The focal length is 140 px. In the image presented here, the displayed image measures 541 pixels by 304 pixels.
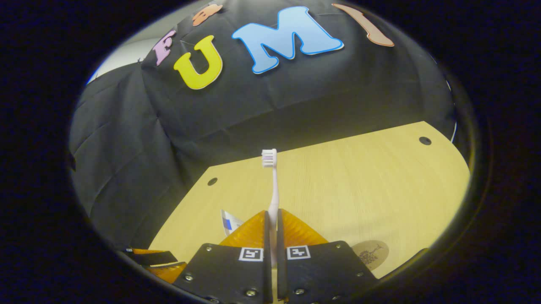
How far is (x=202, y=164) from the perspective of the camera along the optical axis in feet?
2.927

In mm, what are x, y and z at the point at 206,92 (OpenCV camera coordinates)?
(-317, -350, 540)

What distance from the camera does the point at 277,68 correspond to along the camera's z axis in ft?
1.329

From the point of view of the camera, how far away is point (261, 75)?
44.3 centimetres

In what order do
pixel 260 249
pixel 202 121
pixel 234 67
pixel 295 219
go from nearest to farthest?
pixel 260 249, pixel 295 219, pixel 234 67, pixel 202 121

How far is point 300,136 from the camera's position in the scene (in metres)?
0.556

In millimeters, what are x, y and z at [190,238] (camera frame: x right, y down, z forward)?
(-252, 294, 289)

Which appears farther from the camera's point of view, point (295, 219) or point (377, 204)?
point (377, 204)

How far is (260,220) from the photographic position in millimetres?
117

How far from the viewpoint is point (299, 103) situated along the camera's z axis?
0.468m

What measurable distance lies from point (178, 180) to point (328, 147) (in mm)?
995

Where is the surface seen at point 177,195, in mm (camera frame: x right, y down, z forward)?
(-679, 331, 767)

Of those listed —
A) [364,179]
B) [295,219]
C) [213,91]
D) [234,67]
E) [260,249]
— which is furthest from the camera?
[213,91]

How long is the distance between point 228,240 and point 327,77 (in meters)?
0.528

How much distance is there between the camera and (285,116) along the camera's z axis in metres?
0.521

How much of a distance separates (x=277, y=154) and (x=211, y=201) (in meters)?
0.340

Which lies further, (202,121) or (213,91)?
(202,121)

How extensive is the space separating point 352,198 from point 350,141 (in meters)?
0.278

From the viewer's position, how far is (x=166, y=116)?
0.689m

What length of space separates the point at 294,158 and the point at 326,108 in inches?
9.68

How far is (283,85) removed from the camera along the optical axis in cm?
44.5

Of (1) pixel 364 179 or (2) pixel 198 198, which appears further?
(2) pixel 198 198

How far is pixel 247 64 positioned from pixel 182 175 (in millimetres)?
938
